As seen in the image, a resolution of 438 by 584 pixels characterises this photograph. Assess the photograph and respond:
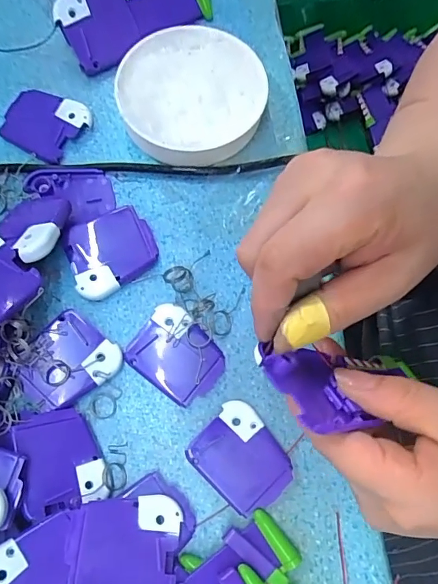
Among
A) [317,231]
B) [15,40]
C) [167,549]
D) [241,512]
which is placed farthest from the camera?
[15,40]

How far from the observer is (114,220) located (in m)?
0.30

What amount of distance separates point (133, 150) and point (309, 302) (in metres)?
0.21

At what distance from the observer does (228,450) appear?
0.26 m

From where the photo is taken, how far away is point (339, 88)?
67.6cm

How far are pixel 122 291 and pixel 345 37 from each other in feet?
2.12

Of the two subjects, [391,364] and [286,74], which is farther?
[286,74]

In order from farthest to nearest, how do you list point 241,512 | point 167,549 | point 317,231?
point 241,512 → point 167,549 → point 317,231

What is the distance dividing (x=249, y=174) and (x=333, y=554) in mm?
262

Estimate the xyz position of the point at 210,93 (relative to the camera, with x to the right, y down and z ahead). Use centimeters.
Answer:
(-0.8, -14.3, 34.1)

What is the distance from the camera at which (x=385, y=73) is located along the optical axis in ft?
2.26

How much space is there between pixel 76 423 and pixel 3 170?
0.654 ft

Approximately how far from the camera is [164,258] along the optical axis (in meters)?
0.31

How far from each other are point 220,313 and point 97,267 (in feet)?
0.29

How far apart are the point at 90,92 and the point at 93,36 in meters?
0.04

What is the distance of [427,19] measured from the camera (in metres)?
0.77

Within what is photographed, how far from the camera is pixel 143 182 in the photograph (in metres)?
0.33

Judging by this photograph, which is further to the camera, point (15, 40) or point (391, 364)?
point (15, 40)

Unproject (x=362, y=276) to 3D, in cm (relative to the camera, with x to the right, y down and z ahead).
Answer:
(6.0, -0.5, 18.8)

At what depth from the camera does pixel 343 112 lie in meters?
0.71

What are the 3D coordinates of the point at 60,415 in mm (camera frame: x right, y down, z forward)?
(-100, 78, 254)

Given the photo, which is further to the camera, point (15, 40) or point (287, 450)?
point (15, 40)

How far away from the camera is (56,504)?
0.23 m
